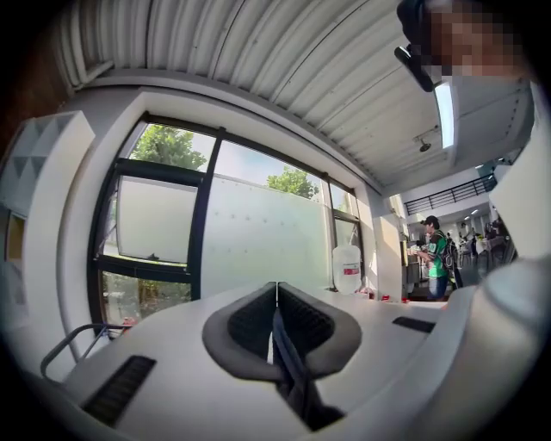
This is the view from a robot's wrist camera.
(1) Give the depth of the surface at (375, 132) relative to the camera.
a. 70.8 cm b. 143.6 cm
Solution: b.
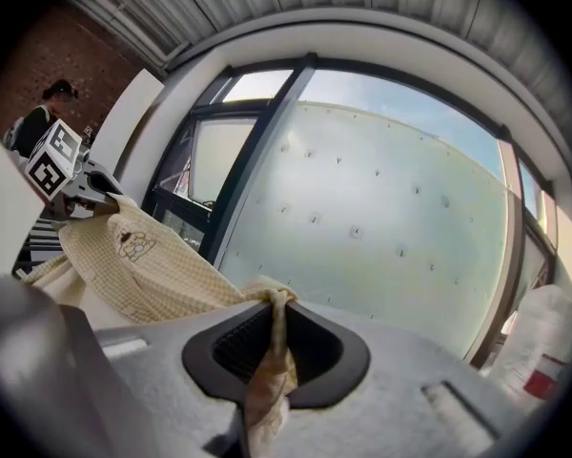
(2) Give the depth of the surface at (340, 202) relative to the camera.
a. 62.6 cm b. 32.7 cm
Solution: a.
